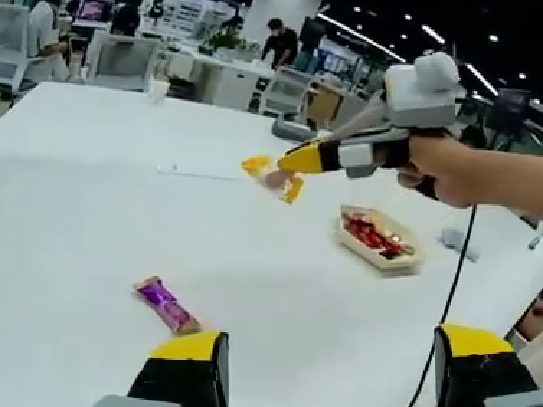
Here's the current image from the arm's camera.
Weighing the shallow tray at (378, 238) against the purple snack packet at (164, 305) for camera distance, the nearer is the purple snack packet.
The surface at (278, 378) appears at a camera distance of 11.5 inches.
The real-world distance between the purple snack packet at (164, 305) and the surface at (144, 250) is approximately 4.4 inches.
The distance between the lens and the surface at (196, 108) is 41.8 inches.
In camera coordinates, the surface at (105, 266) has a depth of 13.6 inches.
